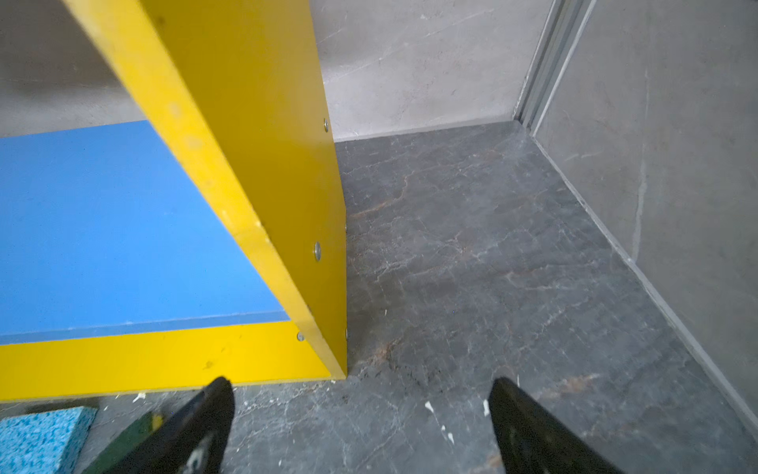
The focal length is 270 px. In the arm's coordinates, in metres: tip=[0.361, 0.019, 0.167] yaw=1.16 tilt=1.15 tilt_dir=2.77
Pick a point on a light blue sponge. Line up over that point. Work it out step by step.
Light blue sponge: at (53, 450)
Where the gripper would land: (375, 432)
Offset right in the image ≈ -0.268 m
Offset up in the image ≈ -0.011 m
Image right, in the arm's axes = (cos(yaw), sin(yaw)) = (cos(1.16), sin(1.16)) = (0.399, 0.917)
Image up, in the arm's axes = (-sin(yaw), cos(yaw)) = (-0.917, 0.399)
Move = offset right * image right + offset up * image up = -0.268 * (0.399, 0.917) + (-0.011) * (-0.917, 0.399) = (-0.097, -0.250) m
Target = tip + move = (0.361, 0.019) + (-0.097, -0.250) = (0.264, -0.231) m
Length of the move = sqrt((-0.097)^2 + (-0.250)^2) = 0.268 m
Lined up before moving (within 0.02 m)? 0.268 >= 0.02, so no
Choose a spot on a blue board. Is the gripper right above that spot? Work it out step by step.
Blue board: at (122, 257)
Where the gripper would land: (375, 432)
Offset right in the image ≈ -0.146 m
Offset up in the image ≈ 0.073 m
Image right, in the arm's axes = (cos(yaw), sin(yaw)) = (cos(1.16), sin(1.16)) = (0.399, 0.917)
Image up, in the arm's axes = (-sin(yaw), cos(yaw)) = (-0.917, 0.399)
Move = offset right * image right + offset up * image up = -0.146 * (0.399, 0.917) + 0.073 * (-0.917, 0.399) = (-0.125, -0.105) m
Target = tip + move = (0.361, 0.019) + (-0.125, -0.105) = (0.236, -0.086) m
Length of the move = sqrt((-0.125)^2 + (-0.105)^2) = 0.163 m
Lined up (within 0.02 m)? 0.163 >= 0.02, so no
